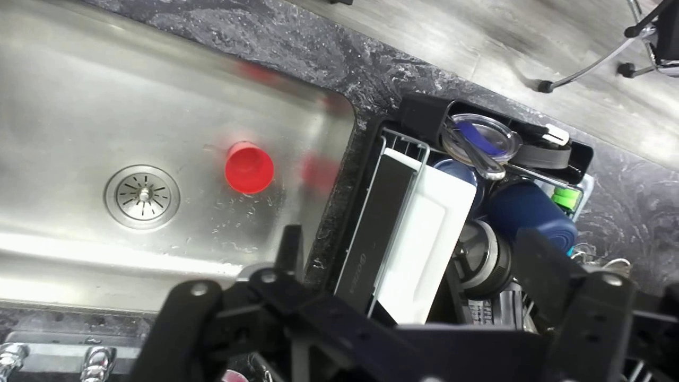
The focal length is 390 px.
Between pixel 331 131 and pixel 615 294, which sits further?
pixel 331 131

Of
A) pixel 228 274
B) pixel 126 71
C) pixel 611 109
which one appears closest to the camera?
pixel 126 71

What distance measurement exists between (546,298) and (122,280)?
686 millimetres

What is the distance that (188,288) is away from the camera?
0.105 m

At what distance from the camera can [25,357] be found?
0.541 metres

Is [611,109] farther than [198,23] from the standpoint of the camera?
Yes

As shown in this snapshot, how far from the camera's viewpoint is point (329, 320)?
89mm

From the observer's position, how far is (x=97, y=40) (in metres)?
0.548

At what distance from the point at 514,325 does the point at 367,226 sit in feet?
0.832

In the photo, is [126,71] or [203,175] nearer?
[126,71]

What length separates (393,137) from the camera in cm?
51.3

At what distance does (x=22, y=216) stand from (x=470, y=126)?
666 millimetres

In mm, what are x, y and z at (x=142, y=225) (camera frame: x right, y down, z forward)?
(-332, 56, 659)

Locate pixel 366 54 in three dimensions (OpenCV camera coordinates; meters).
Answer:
(0.038, -0.192, 0.544)

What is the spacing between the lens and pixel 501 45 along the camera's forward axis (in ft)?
5.761

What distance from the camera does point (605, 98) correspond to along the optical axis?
81.25 inches

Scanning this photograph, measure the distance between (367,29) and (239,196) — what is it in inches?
40.71

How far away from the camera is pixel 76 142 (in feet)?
1.917

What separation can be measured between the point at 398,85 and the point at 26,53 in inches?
20.24

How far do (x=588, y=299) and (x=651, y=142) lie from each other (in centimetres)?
283.5

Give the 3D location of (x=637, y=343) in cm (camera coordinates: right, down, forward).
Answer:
(8.8, 4.4, 11.5)

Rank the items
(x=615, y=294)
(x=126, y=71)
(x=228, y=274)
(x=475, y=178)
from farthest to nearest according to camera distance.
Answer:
(x=228, y=274)
(x=126, y=71)
(x=475, y=178)
(x=615, y=294)

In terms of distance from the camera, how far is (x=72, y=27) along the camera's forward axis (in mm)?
533
